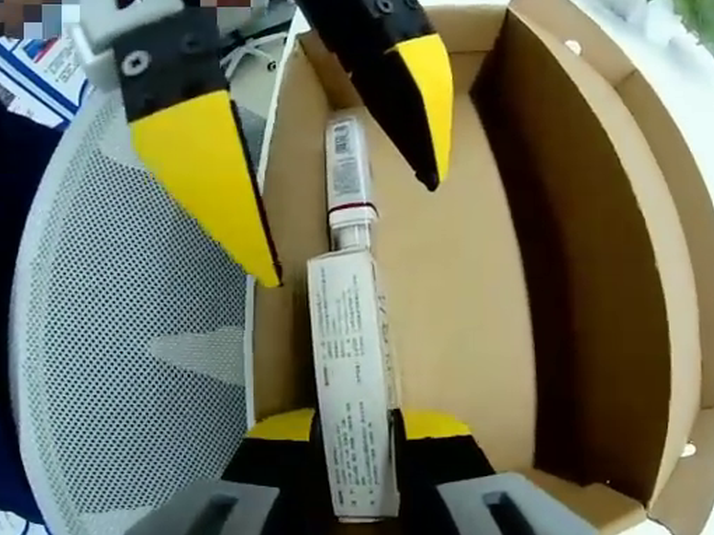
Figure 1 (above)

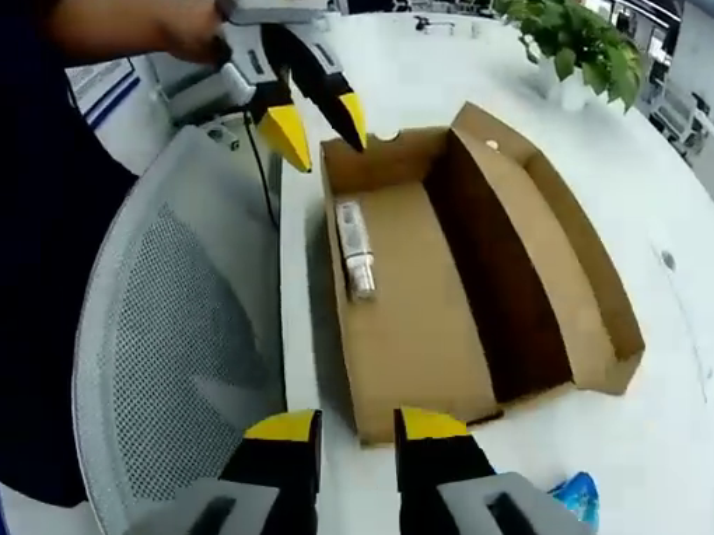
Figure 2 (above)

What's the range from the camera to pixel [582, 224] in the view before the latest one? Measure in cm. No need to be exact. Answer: roughly 12 cm
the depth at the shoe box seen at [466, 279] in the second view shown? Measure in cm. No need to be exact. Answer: roughly 30 cm
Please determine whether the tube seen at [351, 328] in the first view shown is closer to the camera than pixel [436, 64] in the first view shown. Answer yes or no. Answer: no
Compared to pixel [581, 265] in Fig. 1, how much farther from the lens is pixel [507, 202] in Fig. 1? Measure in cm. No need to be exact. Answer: roughly 6 cm
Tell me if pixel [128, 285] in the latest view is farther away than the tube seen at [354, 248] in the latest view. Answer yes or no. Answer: no
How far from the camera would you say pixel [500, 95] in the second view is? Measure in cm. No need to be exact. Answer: roughly 53 cm
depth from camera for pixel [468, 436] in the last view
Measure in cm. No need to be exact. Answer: roughly 7 cm
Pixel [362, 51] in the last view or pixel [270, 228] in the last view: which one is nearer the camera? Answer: pixel [270, 228] in the last view
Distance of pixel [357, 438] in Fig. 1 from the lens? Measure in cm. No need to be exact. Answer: roughly 9 cm
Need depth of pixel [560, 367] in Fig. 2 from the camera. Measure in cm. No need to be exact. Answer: roughly 17 cm
